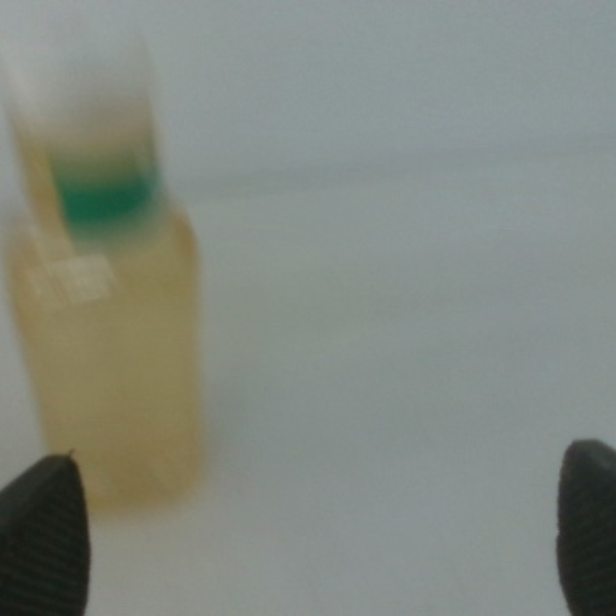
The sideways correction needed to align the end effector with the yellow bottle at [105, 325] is 6 cm left.
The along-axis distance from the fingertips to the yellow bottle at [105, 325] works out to 13 cm.
